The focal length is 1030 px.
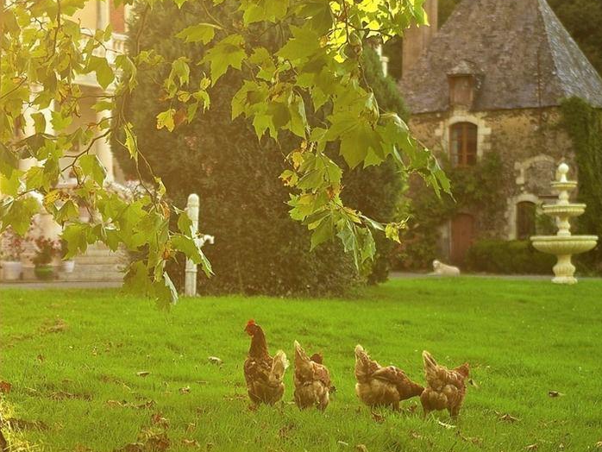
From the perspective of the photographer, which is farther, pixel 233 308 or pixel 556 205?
pixel 556 205

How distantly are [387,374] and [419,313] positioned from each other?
24.7 feet

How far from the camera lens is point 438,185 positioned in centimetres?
493

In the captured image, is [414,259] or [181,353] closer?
[181,353]

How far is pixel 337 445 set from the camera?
596cm

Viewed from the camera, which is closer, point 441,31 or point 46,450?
point 46,450

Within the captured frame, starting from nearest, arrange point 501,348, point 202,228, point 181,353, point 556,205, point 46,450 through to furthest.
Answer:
point 46,450 → point 181,353 → point 501,348 → point 202,228 → point 556,205

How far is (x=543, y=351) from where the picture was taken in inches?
498

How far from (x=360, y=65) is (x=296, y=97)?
0.40m

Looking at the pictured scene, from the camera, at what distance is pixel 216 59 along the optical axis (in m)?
5.02

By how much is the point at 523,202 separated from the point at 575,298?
51.7 ft

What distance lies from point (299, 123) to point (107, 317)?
778 centimetres

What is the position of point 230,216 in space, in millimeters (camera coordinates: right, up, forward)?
(-1031, 145, 15150)

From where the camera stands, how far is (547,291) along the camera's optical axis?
2022cm

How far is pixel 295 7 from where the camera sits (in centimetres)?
458

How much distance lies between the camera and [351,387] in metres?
9.38

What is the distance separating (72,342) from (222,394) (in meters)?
3.00

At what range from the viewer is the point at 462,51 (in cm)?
3619

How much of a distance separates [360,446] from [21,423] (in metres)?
2.14

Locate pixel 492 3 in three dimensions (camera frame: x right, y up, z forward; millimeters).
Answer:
(6832, 7934, 36840)

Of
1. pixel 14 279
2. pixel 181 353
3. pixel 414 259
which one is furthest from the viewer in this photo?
pixel 414 259

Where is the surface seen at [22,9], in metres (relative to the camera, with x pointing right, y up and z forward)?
(-1.65, 1.28, 6.15)

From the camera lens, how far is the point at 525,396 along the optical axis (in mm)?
9491
